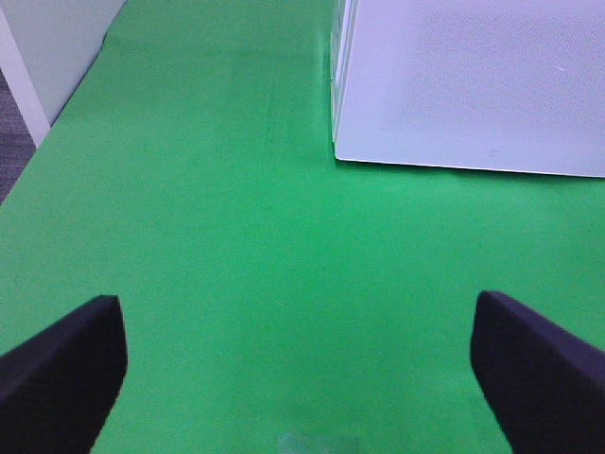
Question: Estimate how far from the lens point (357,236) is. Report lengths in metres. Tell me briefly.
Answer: From where the picture was taken, point (357,236) is about 0.451 metres away.

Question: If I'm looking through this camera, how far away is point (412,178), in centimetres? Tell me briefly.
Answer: From the viewpoint of this photo, point (412,178) is 51.0 centimetres away.

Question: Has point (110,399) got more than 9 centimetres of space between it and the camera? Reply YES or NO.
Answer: YES

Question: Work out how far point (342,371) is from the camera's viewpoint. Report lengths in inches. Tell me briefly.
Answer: From the viewpoint of this photo, point (342,371) is 14.2 inches away.

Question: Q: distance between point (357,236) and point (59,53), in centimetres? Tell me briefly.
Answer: distance from point (357,236) to point (59,53) is roughly 42.3 centimetres

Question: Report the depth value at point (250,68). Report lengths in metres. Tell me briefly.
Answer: Measured from the camera, point (250,68) is 0.643 metres away.

